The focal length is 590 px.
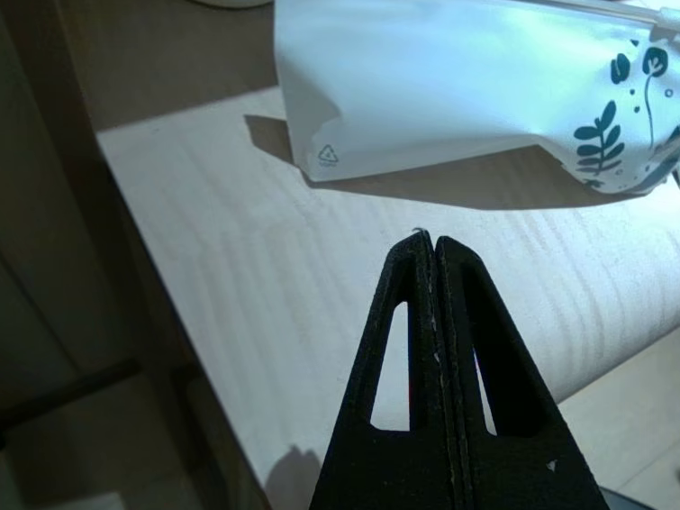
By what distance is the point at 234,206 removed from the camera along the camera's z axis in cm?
27.5

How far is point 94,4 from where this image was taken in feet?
1.074

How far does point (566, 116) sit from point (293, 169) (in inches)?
5.09

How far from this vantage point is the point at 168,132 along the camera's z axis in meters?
0.291

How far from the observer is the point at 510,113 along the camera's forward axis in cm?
25.3

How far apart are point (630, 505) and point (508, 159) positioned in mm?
596

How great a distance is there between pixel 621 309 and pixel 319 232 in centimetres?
15.6

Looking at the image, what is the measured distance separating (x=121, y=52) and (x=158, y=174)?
8.1cm

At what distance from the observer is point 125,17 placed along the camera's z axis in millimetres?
326

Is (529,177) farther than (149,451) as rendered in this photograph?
No

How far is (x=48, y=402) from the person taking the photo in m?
1.044

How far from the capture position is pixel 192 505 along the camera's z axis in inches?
41.24

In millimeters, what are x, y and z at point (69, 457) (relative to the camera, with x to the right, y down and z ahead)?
(-474, 358, 1060)

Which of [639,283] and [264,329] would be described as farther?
[639,283]

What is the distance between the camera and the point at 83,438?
1071 mm

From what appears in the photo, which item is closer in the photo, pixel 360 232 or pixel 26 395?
pixel 360 232

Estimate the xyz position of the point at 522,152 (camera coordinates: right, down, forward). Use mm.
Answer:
(102, -57, 325)
